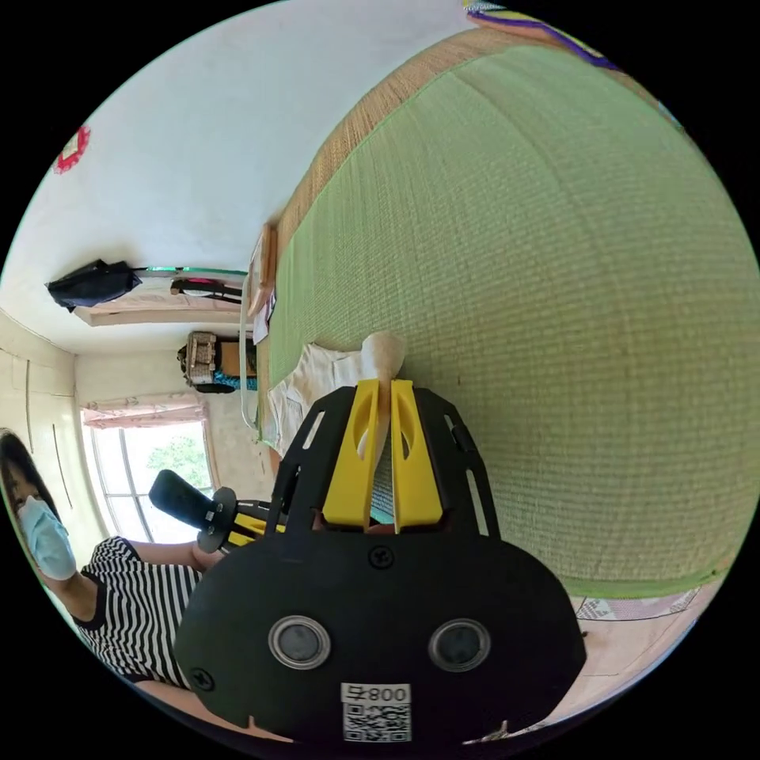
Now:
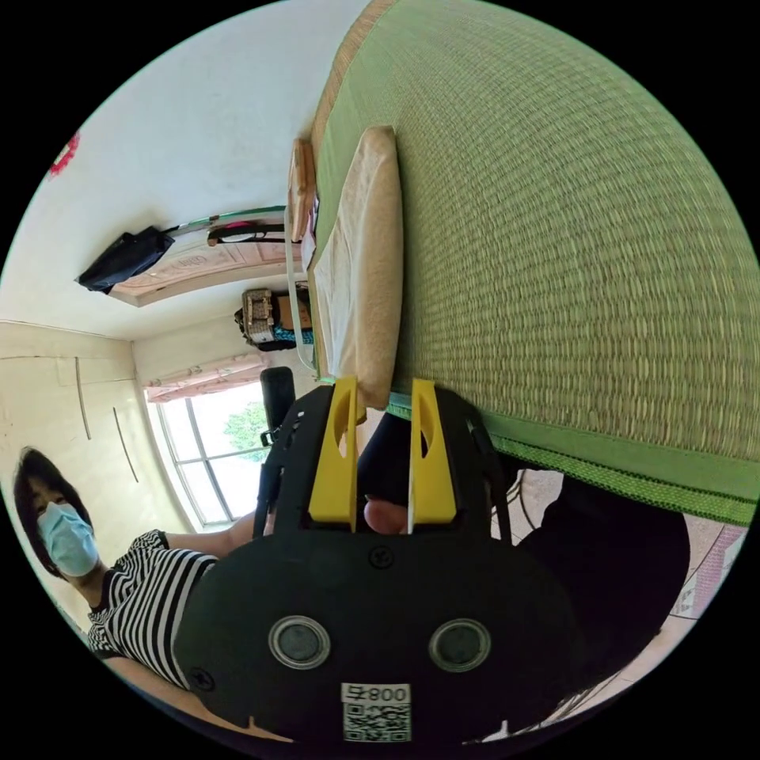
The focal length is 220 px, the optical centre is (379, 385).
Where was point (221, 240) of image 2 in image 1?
[183, 291]
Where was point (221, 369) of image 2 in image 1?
[157, 404]
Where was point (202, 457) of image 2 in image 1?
[132, 493]
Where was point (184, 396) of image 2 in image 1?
[118, 426]
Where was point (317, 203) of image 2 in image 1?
[274, 300]
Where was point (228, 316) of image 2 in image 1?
[171, 350]
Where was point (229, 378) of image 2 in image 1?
[164, 414]
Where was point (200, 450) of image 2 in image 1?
[130, 485]
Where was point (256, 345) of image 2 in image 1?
[195, 386]
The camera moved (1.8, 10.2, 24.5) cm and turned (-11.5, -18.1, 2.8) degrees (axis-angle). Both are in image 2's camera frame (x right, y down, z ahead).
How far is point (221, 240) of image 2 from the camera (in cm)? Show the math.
Same point in image 1: (183, 291)
Lens distortion: too large to triangulate
Estimated depth ≈ 91.6 cm
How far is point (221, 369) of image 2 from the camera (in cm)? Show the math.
Same point in image 1: (157, 404)
Lens distortion: too large to triangulate
Estimated depth ≈ 236.6 cm
